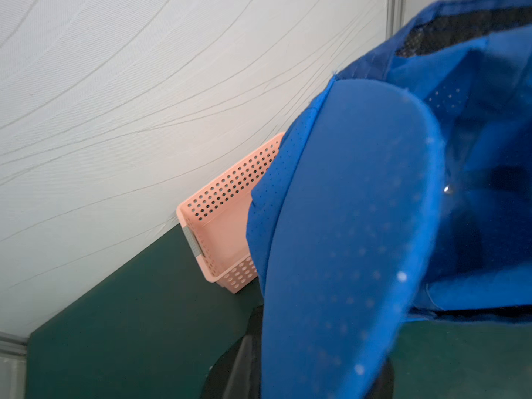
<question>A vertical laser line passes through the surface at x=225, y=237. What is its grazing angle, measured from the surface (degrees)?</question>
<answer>Around 88°.</answer>
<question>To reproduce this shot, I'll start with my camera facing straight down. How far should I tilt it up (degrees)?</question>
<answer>Around 43°.</answer>
